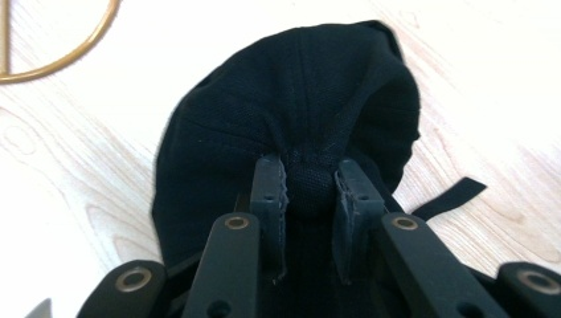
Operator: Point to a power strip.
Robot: Not in this picture
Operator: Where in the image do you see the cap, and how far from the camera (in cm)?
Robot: <291, 119>, 10.9 cm
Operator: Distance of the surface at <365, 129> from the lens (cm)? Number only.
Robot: 14.3
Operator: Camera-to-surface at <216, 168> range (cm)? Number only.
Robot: 11.8
